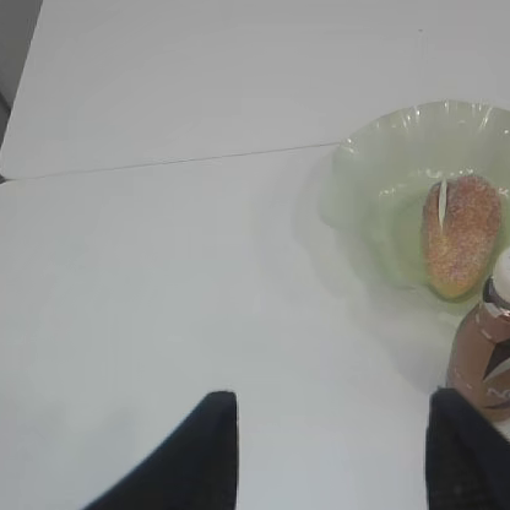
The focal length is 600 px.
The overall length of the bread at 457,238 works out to 9.8 cm.
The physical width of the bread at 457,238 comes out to 5.6 cm.
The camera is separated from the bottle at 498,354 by 35.4 cm.
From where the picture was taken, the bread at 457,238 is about 45.9 cm away.
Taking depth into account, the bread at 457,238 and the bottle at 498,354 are 12.9 cm apart.
